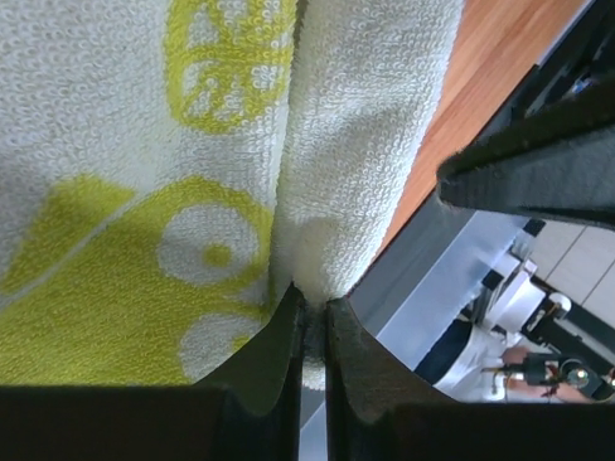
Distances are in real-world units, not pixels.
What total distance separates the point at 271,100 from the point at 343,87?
1.5 centimetres

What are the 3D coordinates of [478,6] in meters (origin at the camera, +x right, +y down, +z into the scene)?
(0.067, -0.088, 0.191)

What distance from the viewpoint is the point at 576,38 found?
31.6cm

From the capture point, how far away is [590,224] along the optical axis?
0.08 metres

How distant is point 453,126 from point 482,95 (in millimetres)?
25

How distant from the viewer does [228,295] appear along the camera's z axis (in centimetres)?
13.1

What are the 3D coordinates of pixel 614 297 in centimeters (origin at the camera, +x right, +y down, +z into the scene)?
(196.7, 43.3, 307.9)

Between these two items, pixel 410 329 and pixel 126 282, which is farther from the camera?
pixel 410 329

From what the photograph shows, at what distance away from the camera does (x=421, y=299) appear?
451 mm

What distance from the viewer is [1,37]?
65 mm

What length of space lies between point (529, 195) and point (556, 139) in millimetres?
14

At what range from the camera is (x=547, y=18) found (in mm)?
263

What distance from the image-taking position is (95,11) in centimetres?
7.1

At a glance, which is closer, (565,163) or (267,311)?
(565,163)

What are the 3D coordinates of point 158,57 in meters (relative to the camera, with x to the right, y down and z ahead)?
(-0.025, -0.029, 0.083)

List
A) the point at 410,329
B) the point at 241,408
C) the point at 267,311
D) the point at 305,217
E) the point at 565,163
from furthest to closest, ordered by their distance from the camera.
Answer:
the point at 410,329 → the point at 267,311 → the point at 305,217 → the point at 565,163 → the point at 241,408

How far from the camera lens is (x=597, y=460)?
0.100 ft

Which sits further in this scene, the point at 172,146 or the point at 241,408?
the point at 172,146

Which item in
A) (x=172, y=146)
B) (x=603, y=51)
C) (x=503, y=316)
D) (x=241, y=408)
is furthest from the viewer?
(x=503, y=316)

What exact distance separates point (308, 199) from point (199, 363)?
0.190 feet

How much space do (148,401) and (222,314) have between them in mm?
101

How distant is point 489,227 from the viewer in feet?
1.66

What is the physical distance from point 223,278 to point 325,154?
4.3cm
